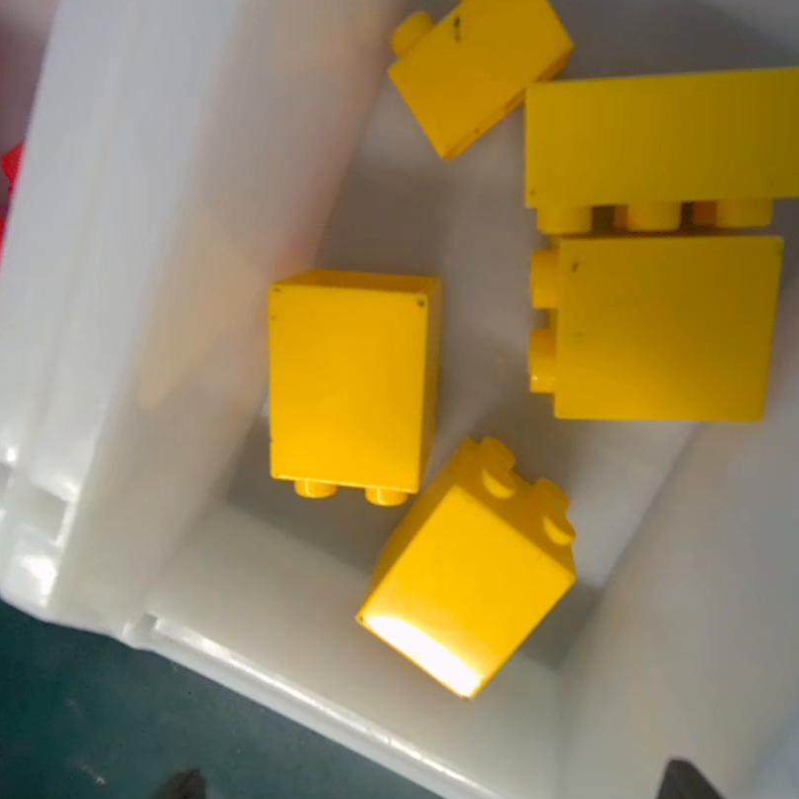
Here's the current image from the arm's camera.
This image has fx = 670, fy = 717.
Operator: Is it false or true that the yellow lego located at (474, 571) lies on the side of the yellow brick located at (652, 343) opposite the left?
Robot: false
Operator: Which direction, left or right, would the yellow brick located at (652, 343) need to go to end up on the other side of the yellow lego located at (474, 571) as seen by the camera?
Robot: left
